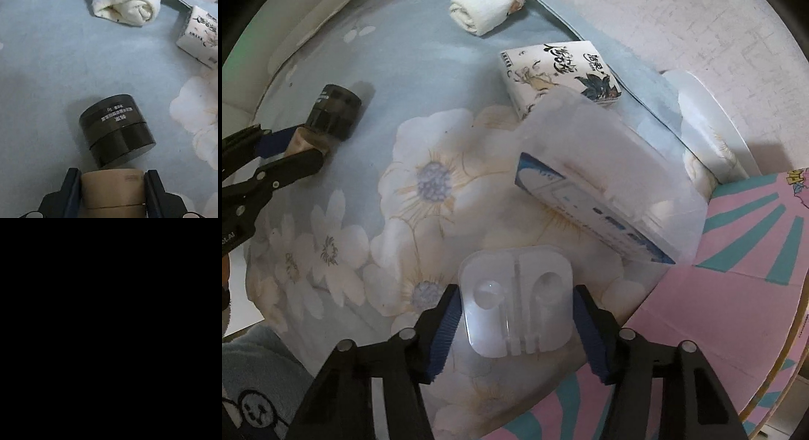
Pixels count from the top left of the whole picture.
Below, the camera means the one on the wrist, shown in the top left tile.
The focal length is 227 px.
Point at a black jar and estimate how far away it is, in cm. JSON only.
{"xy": [116, 130], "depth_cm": 13.6}
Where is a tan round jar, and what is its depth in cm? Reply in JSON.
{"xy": [114, 199], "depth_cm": 10.5}
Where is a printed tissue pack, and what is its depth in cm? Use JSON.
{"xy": [206, 39], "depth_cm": 20.3}
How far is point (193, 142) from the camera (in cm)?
17.5
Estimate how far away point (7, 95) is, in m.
0.152
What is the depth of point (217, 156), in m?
0.175
